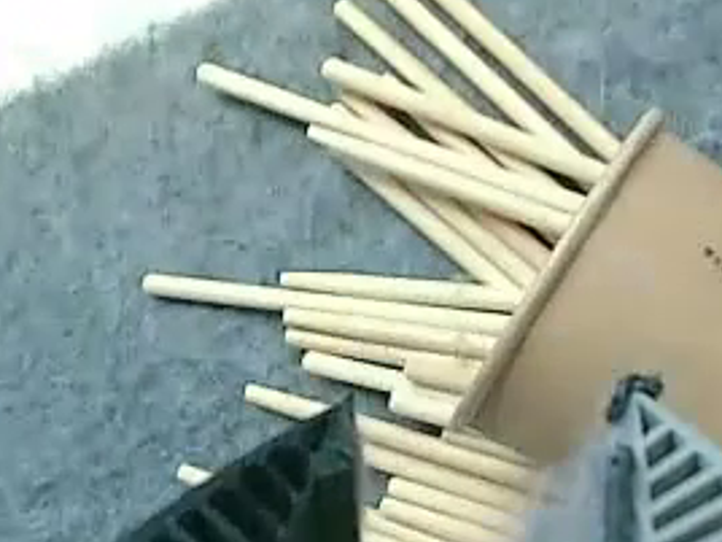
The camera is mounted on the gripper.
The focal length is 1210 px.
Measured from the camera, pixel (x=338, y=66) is 0.302 m away.
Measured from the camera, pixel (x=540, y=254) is 0.287 m away.
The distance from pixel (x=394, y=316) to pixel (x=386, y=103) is 0.053 m.
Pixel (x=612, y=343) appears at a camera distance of 0.206 m.
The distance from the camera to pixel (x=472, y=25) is 0.302 m.
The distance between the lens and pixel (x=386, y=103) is 0.301 m.
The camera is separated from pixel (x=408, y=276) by 0.300 m.
